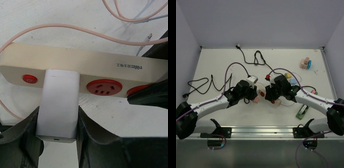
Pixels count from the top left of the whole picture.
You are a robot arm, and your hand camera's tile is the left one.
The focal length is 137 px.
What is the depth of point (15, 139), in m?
0.06
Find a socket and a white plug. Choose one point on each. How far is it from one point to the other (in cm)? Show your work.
Socket: pixel (93, 66), depth ~ 12.9 cm
White plug: pixel (60, 105), depth ~ 10.6 cm
Gap in the image plane ~ 4.5 cm
Depth gap = 12.9 - 10.6 = 2.3 cm
Straight-line distance = sqrt(gap in the image plane**2 + depth gap**2) = sqrt(4.5**2 + 2.3**2) = 5.1 cm
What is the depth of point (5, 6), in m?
0.22
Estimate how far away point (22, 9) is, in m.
0.22
